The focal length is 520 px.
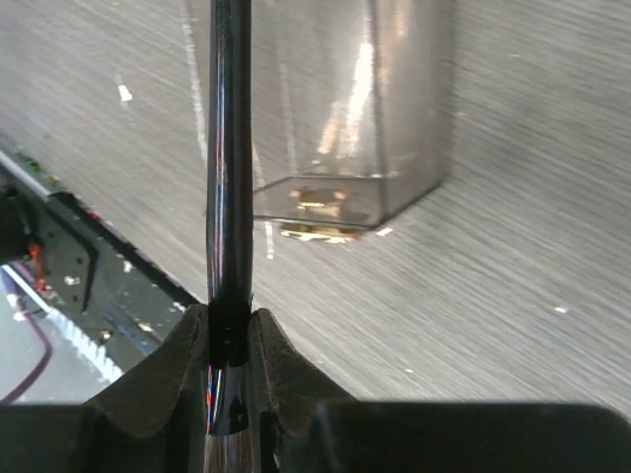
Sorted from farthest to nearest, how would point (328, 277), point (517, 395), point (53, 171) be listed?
point (53, 171)
point (328, 277)
point (517, 395)

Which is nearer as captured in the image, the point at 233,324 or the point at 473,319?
the point at 233,324

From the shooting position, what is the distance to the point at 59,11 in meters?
0.334

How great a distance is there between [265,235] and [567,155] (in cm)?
15.1

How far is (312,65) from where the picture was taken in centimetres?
24.8

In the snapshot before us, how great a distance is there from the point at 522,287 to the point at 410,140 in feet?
0.251

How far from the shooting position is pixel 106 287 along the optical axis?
38.9 cm

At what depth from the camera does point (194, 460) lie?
88 millimetres

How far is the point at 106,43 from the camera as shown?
12.51 inches

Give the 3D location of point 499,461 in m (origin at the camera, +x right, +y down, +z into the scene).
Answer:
(0.011, 0.014, 0.033)

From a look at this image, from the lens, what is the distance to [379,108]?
0.777 ft

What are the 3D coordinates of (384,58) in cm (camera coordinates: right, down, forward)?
(2.8, -7.5, 22.9)

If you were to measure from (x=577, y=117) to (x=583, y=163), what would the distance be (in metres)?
0.016

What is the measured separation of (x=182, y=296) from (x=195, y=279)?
24 millimetres

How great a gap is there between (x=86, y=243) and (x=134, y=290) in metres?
0.055

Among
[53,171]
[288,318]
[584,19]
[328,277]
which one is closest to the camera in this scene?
[584,19]

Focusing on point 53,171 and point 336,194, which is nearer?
point 336,194

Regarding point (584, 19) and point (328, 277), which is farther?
point (328, 277)

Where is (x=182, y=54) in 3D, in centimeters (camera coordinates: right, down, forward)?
(-7.5, -10.2, 28.7)

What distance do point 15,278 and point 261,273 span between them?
12.17 inches

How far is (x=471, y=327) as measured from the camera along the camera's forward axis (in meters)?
0.243

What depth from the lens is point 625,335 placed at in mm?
212

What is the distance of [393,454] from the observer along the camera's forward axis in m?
0.033
